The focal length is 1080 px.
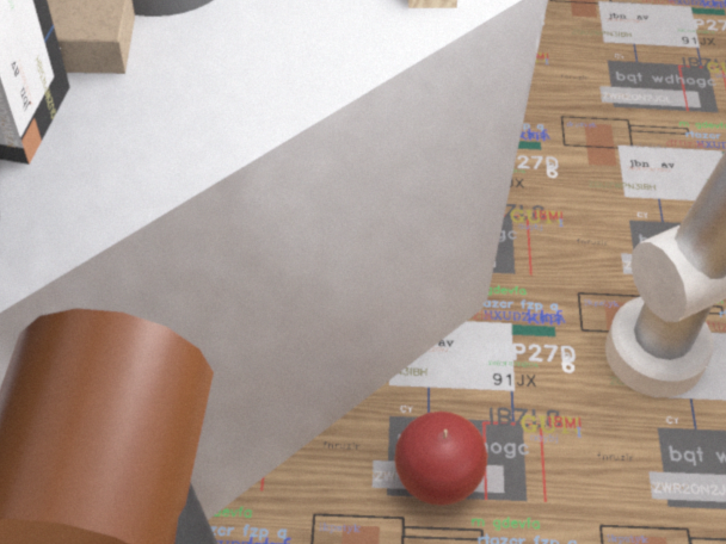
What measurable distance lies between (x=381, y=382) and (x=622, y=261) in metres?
0.266

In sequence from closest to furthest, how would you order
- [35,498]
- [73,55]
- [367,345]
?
[35,498] → [73,55] → [367,345]

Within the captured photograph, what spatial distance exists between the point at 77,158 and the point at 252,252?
0.381ft

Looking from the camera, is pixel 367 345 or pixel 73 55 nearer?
pixel 73 55

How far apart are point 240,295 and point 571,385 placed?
0.373 metres

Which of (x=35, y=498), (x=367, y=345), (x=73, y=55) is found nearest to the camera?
(x=35, y=498)

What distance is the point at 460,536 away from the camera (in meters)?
0.838

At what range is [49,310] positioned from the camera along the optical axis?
0.544m

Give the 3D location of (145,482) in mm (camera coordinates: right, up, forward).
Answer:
(-75, -73, 376)

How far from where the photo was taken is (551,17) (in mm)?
1207

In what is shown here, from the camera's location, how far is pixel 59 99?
23.48 inches

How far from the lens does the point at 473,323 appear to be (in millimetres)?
957

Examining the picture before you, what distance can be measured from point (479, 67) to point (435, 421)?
283mm

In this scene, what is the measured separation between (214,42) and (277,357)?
0.225m

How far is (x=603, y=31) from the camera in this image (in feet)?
3.921

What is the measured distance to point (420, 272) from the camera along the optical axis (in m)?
0.824

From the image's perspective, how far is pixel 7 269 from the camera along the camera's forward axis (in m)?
0.534

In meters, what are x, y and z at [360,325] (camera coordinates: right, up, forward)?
(-0.002, -0.040, 0.808)

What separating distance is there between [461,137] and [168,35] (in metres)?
0.207

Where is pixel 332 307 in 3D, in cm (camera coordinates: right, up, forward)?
(-2.1, -2.5, 75.7)

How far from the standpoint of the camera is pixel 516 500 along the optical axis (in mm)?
857

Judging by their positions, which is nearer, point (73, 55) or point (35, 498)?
point (35, 498)
